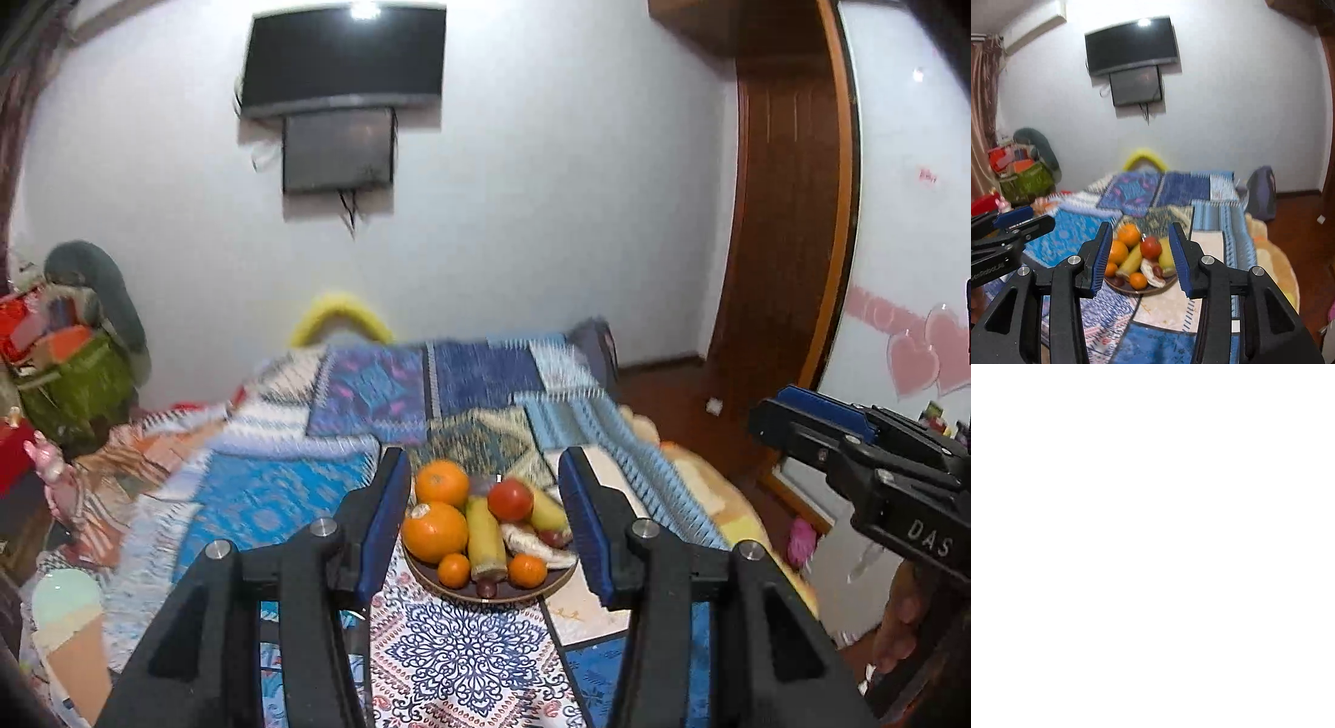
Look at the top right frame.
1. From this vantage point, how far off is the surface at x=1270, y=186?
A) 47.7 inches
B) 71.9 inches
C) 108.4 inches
A) 47.7 inches
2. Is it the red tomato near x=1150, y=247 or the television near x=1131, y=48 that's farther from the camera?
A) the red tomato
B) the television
B) the television
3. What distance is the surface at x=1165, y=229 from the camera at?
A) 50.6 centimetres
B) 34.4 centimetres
A) 50.6 centimetres
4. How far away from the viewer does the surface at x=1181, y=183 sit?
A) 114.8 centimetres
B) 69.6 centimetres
B) 69.6 centimetres
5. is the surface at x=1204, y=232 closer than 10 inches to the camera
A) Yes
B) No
B) No
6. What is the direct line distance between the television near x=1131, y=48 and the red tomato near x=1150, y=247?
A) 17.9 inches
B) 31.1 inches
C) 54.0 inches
C) 54.0 inches
